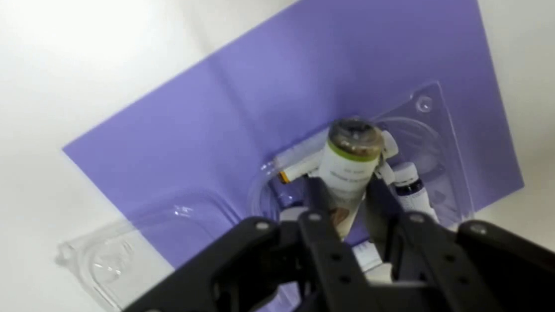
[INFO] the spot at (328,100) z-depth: 29.4cm
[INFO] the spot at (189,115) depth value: 28.1cm
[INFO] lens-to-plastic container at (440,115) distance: 31.6cm
